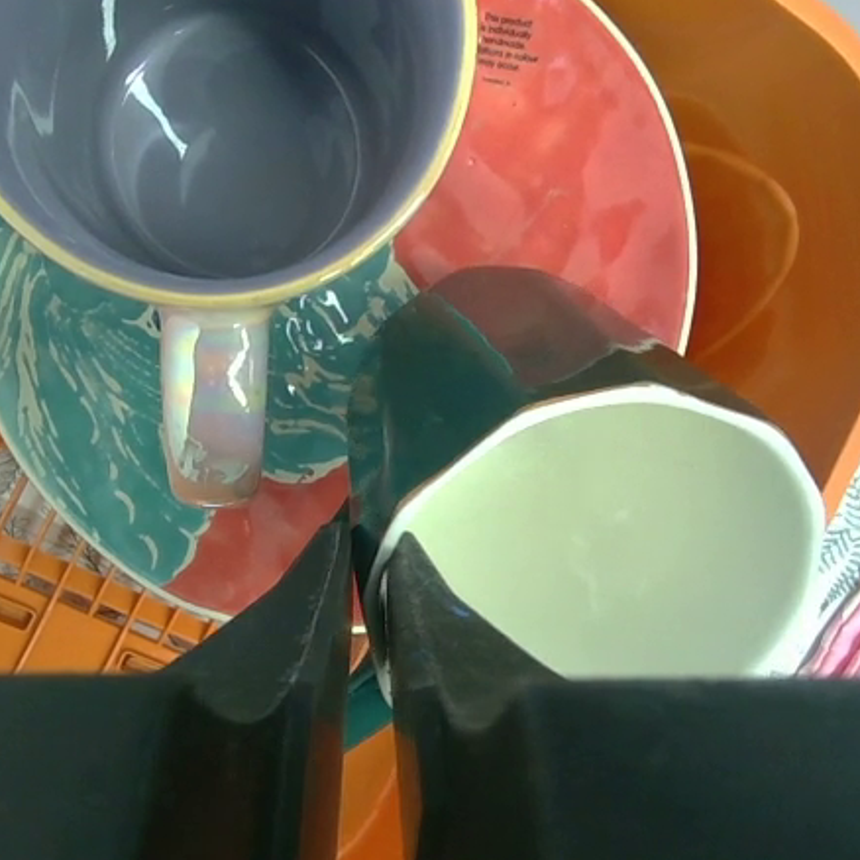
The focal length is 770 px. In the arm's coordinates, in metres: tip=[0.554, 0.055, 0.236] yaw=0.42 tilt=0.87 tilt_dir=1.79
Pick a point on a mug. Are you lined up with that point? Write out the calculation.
Mug: pixel (209, 142)
Going straight down, the gripper lands at: (301, 501)
Gap right in the picture ~ -0.028 m
Gap up in the picture ~ 0.106 m
Picture right, in the arm's axes = (cos(yaw), sin(yaw)) = (cos(0.42), sin(0.42)) = (0.913, 0.408)
Picture up, in the arm's axes = (-sin(yaw), cos(yaw)) = (-0.408, 0.913)
Move = gap right * picture right + gap up * picture up = -0.028 * (0.913, 0.408) + 0.106 * (-0.408, 0.913) = (-0.069, 0.085) m
Goal = tip + move = (0.554, 0.055) + (-0.069, 0.085) = (0.485, 0.140) m
Distance to move = sqrt((-0.069)**2 + 0.085**2) = 0.109 m
Lined up (within 0.02 m)? 0.109 >= 0.02, so no
